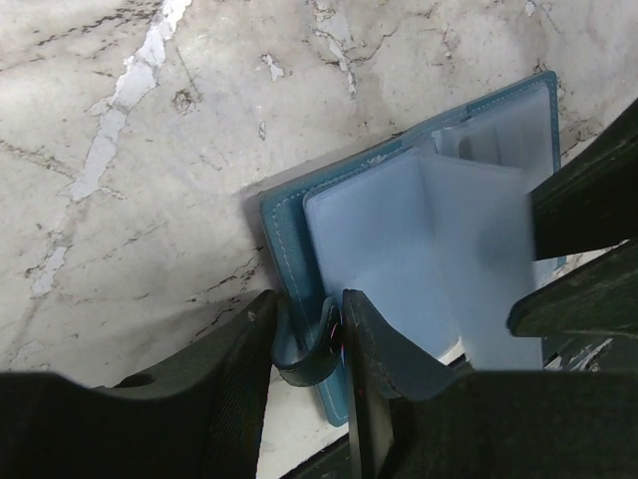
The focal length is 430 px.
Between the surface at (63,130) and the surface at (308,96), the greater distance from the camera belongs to the surface at (308,96).
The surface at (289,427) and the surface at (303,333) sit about 4.6 cm from each other.
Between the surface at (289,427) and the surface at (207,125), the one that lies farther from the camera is the surface at (289,427).
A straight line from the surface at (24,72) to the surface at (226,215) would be 6.2 cm long.
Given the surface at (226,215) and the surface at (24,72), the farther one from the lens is the surface at (226,215).
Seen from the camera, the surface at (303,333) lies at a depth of 15.1 cm.
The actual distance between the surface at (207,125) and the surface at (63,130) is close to 3.7 cm.
